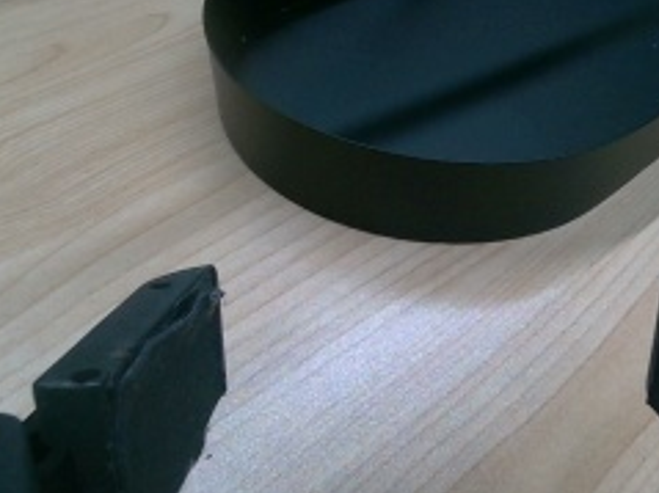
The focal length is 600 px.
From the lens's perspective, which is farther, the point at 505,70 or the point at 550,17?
the point at 550,17

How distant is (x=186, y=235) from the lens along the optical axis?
17.4cm

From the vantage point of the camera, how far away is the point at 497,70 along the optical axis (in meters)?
0.23

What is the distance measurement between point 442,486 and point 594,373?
0.161 feet

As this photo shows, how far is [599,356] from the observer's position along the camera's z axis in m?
0.14

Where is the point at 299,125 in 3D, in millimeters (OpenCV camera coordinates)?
(-8, -32, 160)

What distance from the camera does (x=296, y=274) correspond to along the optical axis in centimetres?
16.5

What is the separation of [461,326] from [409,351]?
16 mm

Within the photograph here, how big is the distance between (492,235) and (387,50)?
10.0 cm

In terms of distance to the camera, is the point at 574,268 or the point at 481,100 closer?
the point at 574,268

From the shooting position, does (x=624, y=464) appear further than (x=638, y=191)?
No

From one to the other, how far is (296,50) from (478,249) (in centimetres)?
11.1

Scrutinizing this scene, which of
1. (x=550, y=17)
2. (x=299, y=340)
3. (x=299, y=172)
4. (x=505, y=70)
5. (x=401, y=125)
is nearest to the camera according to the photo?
(x=299, y=340)

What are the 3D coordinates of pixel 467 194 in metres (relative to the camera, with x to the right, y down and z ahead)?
(0.037, -0.014, 0.156)

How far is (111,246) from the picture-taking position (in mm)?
172

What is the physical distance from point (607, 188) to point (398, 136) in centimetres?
6.9

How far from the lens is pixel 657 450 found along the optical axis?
0.13 metres

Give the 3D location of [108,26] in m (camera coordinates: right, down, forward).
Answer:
(-0.088, -0.088, 0.250)

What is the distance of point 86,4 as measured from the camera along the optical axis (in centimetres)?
26.1

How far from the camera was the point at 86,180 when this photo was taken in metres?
0.19

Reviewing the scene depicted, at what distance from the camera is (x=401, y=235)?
0.562ft

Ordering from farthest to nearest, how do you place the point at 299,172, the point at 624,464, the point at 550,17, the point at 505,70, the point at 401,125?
1. the point at 550,17
2. the point at 505,70
3. the point at 401,125
4. the point at 299,172
5. the point at 624,464
